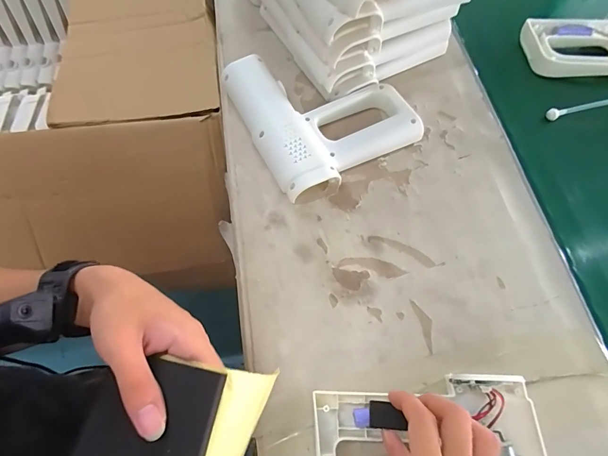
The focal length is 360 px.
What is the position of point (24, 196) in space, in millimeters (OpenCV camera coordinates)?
(-370, -42, 475)

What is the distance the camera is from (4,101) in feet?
1.604

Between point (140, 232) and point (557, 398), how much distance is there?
0.535 m

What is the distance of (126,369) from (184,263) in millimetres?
331

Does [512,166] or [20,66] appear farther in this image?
[20,66]

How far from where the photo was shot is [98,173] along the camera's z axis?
0.474 meters

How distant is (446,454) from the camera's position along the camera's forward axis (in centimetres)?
23.0

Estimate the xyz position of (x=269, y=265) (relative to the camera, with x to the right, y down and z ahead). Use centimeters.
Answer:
(-3.7, 4.0, 38.3)

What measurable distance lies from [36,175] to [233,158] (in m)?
0.262

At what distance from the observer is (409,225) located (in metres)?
0.399

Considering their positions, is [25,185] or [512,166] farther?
[25,185]

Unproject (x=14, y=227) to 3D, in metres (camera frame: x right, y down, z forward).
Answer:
(-0.399, 0.000, 0.494)

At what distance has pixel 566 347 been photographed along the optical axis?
34.4cm

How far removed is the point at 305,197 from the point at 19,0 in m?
0.692

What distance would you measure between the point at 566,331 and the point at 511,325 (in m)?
0.052

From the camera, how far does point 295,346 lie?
0.349 meters

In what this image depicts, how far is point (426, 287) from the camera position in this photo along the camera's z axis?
36.9 cm

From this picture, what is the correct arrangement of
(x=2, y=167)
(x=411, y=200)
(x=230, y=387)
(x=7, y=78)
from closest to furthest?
(x=230, y=387), (x=411, y=200), (x=2, y=167), (x=7, y=78)

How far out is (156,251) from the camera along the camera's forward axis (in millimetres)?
543

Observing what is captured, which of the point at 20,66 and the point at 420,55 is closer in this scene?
the point at 420,55

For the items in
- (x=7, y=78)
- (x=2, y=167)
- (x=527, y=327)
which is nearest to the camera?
(x=527, y=327)

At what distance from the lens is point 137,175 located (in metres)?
0.484

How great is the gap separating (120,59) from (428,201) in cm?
53.1
